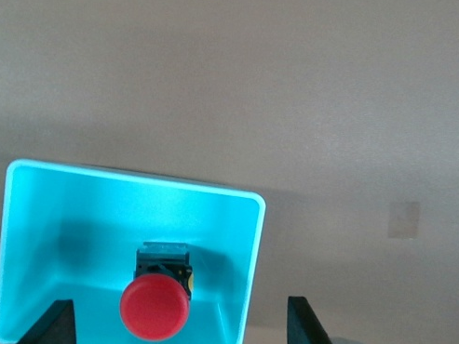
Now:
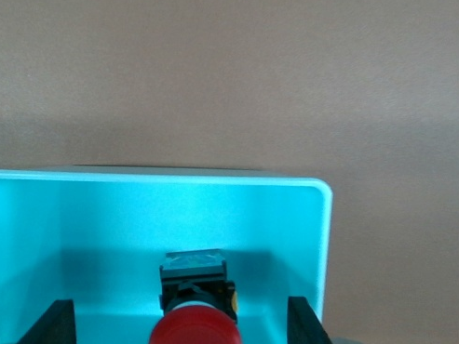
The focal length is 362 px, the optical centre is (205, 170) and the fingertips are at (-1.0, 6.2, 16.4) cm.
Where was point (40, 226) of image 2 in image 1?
[49, 206]
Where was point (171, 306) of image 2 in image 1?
[141, 275]
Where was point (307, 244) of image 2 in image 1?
[246, 245]
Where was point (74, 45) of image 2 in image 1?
[92, 71]
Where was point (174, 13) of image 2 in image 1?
[173, 56]
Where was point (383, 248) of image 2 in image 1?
[316, 259]
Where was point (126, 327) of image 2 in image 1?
[106, 298]
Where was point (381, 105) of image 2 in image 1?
[325, 145]
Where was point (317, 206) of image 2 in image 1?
[254, 215]
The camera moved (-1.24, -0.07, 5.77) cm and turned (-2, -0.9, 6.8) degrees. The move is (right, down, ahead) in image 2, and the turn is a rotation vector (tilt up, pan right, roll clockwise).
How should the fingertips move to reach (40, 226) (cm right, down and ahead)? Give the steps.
Match in image 1: (49, 206)
Lens distortion: small
Corrected for the turn = (49, 206) rotated by (2, 0.9, -6.8) degrees = (61, 211)
Shift in x = 61 - 40 = 21 px
Pixels from centre = 61 - 205 = -144 px
Depth = (focal length * move right - pixels from centre * move ahead) / shift = (362 * (-1.24) - (-144) * 5.77) / 21 = (-448.88 - (-830.88)) / 21 = 382 / 21 = 18.2 cm
Right of the camera = (x - centre x) * depth / focal length = (40 - 205) * 18.2 / 362 = -8.3 cm
Down from the camera = (y - centre y) * depth / focal length = (226 - 170) * 18.2 / 362 = 2.8 cm
From the fingertips = (right, down, depth) - fingertips = (-8.3, 2.8, 18.2) - (-1.0, 6.2, 16.4) = (-7.3, -3.4, 1.8) cm
If I closed now, would that point be between the fingertips? no
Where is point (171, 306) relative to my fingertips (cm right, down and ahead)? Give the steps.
Match in image 1: (141, 275)
Lens distortion: small
Corrected for the turn = (141, 275) rotated by (2, 0.9, -6.8) degrees = (159, 268)
Shift in y = 268 - 306 = -38 px
Pixels from centre = 268 - 170 = 98 px
Depth = (focal length * move down - pixels from centre * move ahead) / shift = (362 * (-0.07) - 98 * 5.77) / (-38) = (-25.34 - 565.46) / (-38) = -590.8 / (-38) = 15.5 cm
Right of the camera = (x - centre x) * depth / focal length = (171 - 205) * 15.5 / 362 = -1.5 cm
Down from the camera = (y - centre y) * depth / focal length = (306 - 170) * 15.5 / 362 = 5.8 cm
From the fingertips = (right, down, depth) - fingertips = (-1.5, 5.8, 15.5) - (-1.0, 6.2, 16.4) = (-0.5, -0.4, -0.9) cm
If I closed now, would that point be between the fingertips? yes
